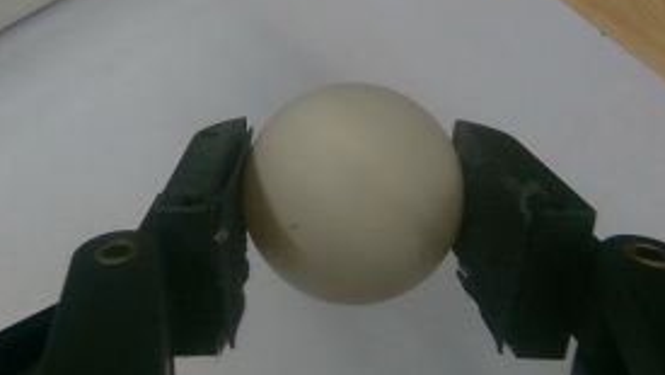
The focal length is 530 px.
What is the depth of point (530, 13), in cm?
32.2
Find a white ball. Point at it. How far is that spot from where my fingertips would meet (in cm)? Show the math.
Where the fingertips would meet: pixel (338, 165), depth: about 11.2 cm
White ball: pixel (351, 170), depth: about 8.5 cm
Ahead = object depth - fingertip depth = 8.5 - 11.2 = -2.7 cm
Right of the fingertips: about 0.0 cm
Down from the fingertips: about -0.1 cm
Total distance = sqrt(ahead^2 + right^2 + down^2) = sqrt((-2.7)^2 + 0.0^2 + (-0.1)^2) = 2.7 cm
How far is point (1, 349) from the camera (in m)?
0.064
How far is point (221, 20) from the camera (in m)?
0.307
